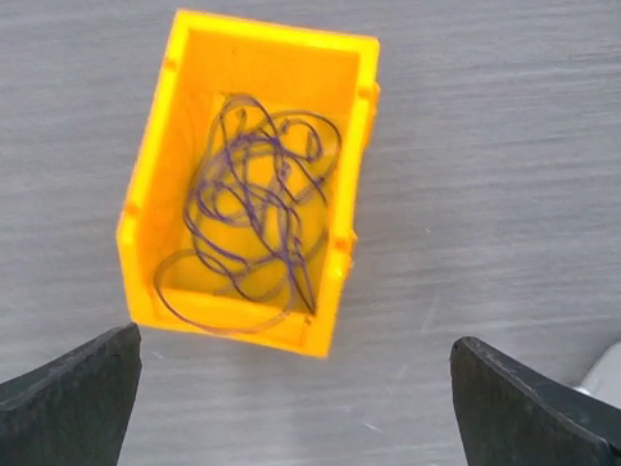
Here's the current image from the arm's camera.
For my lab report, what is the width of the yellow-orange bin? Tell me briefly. 119 mm
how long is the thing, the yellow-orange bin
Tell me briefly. Roughly 180 mm.
